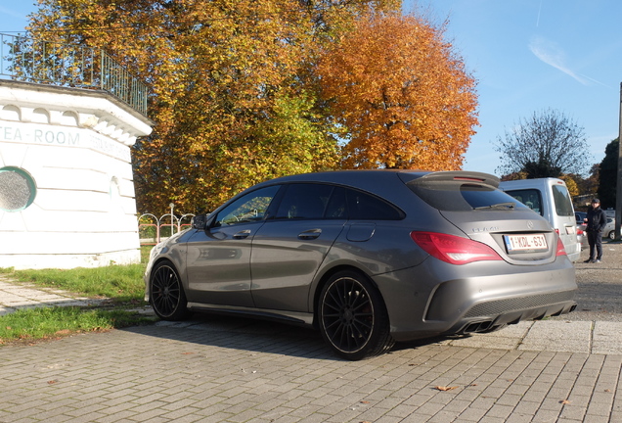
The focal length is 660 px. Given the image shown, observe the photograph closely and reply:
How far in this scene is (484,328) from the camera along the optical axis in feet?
17.3

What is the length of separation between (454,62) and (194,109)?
14185 mm

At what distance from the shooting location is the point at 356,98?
29.4 m

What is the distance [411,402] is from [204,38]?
79.0ft

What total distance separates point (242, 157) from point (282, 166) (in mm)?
1653

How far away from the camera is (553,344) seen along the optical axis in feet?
19.7

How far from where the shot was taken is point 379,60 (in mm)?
29469

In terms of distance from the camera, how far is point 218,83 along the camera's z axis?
26.5 metres

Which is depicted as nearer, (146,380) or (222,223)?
(146,380)

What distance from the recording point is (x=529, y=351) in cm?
582

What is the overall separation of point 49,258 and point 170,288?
287 inches

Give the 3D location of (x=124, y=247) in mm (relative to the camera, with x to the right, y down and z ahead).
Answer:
(-4621, 885, 16266)

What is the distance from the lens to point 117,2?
29.2 meters

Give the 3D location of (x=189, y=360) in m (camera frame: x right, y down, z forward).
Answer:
(-1.05, 1.29, 5.66)

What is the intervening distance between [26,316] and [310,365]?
3934 millimetres

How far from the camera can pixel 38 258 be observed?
13.8 meters

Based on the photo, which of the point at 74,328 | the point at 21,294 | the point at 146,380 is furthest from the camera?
the point at 21,294

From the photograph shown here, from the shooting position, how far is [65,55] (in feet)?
54.5

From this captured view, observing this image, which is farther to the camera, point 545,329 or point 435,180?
point 545,329

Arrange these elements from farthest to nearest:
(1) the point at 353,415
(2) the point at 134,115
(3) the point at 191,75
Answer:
(3) the point at 191,75 > (2) the point at 134,115 > (1) the point at 353,415

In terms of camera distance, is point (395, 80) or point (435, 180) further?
point (395, 80)

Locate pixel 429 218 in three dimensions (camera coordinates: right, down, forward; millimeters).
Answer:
(963, 59, 5316)

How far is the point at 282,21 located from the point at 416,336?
26656 millimetres
